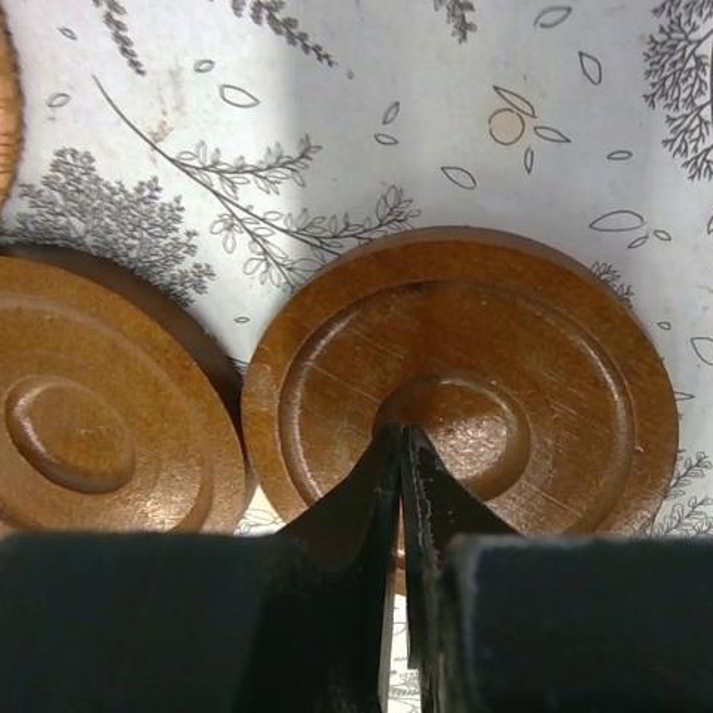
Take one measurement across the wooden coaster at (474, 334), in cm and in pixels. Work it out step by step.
Real size ≈ 10.1 cm
Edge pixels: (250, 366), (671, 390)
Apparent size = √((671 - 250)² + (390 - 366)²) = 422 px
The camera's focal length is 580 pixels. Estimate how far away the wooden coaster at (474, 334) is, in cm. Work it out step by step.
Depth = focal length × real size / apparent size = 580 × 10.1 / 422 = 13.9 cm
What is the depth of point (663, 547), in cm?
3.3
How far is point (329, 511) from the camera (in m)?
0.088
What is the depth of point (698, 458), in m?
0.151
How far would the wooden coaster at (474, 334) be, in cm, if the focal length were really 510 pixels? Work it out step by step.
Depth = focal length × real size / apparent size = 510 × 10.1 / 422 = 12.2 cm
